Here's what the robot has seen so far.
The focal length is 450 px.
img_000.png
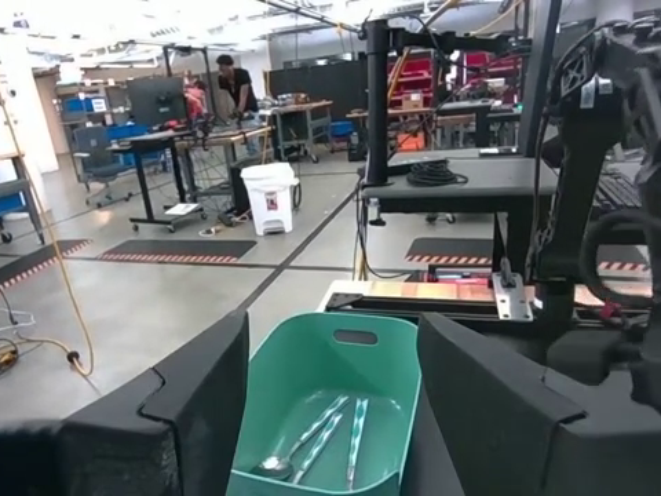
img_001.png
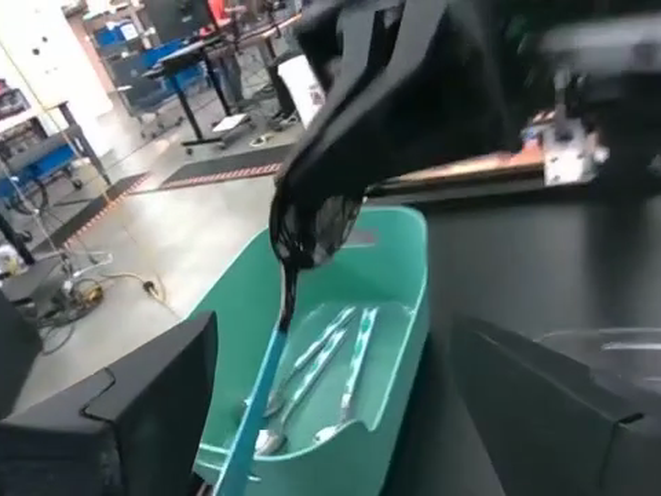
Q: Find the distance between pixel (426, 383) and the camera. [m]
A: 0.41m
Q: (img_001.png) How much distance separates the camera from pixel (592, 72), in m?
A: 0.14m
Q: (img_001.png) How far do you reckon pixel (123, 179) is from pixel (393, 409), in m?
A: 4.80m
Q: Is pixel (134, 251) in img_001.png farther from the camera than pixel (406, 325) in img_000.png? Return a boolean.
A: true
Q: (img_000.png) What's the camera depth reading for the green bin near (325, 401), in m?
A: 0.60m
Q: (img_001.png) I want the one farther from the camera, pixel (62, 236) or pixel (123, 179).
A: pixel (123, 179)
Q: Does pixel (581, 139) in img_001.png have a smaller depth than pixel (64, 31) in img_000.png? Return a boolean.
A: true
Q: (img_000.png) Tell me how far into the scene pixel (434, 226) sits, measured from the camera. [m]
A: 3.77m
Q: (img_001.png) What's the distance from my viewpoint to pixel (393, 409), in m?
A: 0.33m
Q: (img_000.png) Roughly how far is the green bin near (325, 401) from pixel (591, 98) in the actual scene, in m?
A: 0.47m
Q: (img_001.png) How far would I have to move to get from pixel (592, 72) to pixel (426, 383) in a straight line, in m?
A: 0.32m
